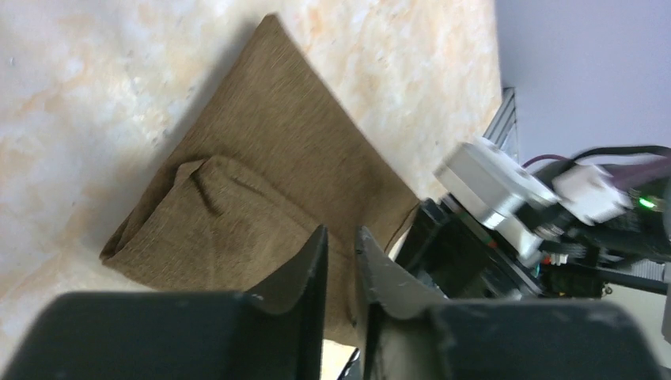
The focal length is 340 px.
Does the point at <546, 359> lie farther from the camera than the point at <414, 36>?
no

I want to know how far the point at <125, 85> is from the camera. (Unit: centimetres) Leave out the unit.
15.9

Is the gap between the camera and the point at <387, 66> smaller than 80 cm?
yes

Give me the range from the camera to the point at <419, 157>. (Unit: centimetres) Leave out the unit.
40.0

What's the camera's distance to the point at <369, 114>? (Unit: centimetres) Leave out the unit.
31.4

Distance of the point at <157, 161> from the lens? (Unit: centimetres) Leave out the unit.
17.4

